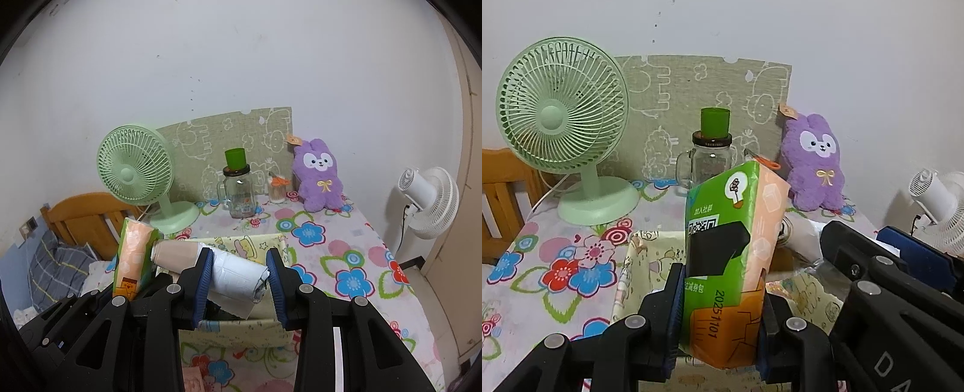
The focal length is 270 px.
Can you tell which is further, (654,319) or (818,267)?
(818,267)

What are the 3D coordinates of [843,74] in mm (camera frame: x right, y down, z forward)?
(293, -293, 556)

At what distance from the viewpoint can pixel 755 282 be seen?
0.080m

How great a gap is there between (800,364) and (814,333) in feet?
0.036

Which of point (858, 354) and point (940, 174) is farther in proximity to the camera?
point (940, 174)

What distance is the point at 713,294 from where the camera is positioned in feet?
0.272

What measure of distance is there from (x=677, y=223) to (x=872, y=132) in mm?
568

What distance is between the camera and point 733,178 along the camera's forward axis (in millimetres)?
97

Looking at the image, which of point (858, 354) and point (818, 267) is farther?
point (818, 267)

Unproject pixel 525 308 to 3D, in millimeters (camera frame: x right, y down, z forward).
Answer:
(-257, 147, 258)

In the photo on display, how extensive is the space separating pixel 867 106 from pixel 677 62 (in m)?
0.484

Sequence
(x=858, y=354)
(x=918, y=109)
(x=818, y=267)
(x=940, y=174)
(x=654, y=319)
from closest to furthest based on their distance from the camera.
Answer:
(x=858, y=354), (x=654, y=319), (x=818, y=267), (x=918, y=109), (x=940, y=174)

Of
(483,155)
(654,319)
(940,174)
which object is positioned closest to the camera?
(654,319)

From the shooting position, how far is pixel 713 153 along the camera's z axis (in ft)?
1.515

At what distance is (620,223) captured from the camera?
45.2cm

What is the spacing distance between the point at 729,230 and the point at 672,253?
0.213 meters

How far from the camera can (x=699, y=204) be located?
4.09 inches

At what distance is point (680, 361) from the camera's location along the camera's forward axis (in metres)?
0.155

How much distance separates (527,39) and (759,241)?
649 mm

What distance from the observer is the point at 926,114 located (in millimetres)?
635

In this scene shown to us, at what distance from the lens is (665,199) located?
53.5cm

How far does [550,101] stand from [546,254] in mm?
236

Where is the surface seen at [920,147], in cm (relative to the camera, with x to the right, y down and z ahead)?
(64.0, -15.9, 68.8)
